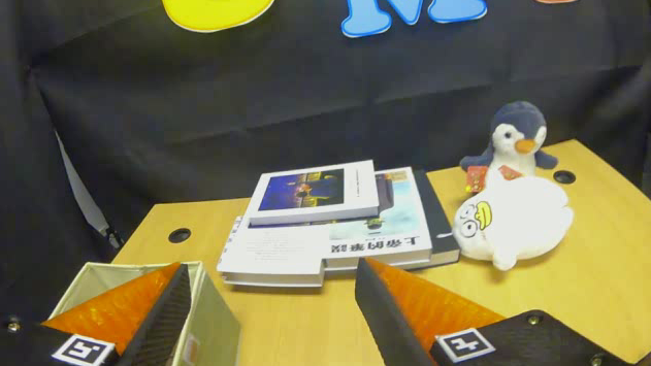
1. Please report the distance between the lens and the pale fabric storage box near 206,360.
~32.3 cm
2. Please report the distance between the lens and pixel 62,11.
~59.2 cm
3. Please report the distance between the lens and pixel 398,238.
~49.8 cm
